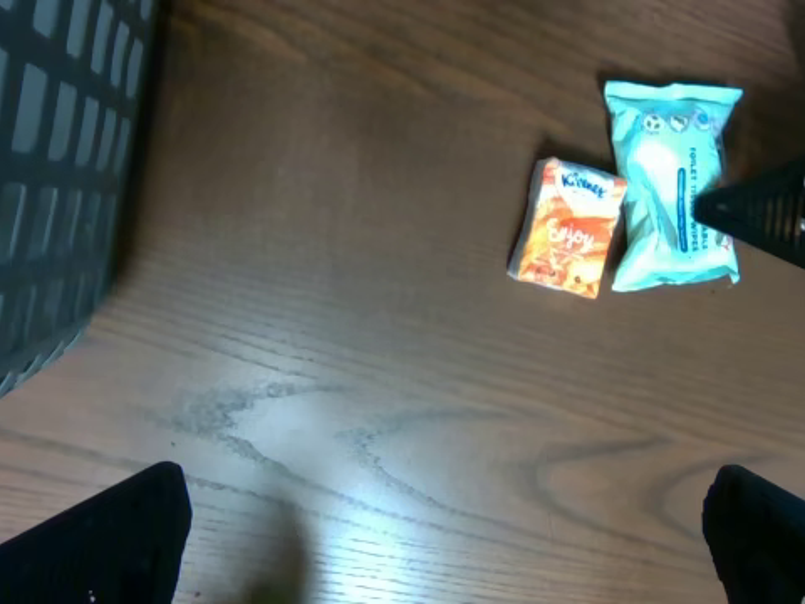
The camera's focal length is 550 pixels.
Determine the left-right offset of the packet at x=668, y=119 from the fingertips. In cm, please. 13.4 cm to the right
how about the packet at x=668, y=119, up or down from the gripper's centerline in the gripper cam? up
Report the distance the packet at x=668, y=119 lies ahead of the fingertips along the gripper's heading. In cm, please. 26.6 cm
